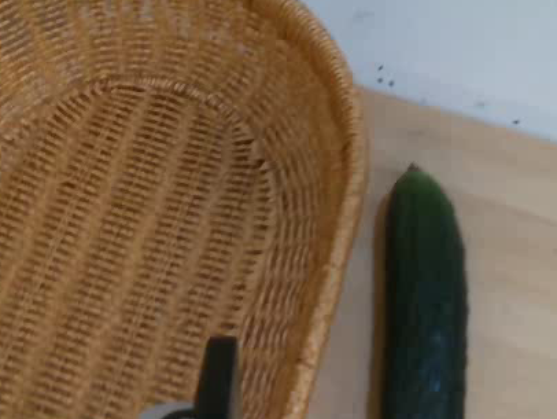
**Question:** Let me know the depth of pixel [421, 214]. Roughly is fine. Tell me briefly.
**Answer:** From the viewpoint of this photo, pixel [421, 214] is 16in away.

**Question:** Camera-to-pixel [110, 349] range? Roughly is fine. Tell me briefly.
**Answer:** The picture puts pixel [110, 349] at a depth of 16in.

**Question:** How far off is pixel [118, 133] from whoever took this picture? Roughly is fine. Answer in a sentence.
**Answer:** From where the picture was taken, pixel [118, 133] is about 18in away.

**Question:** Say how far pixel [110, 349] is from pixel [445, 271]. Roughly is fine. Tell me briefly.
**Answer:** The distance of pixel [110, 349] from pixel [445, 271] is about 7in.

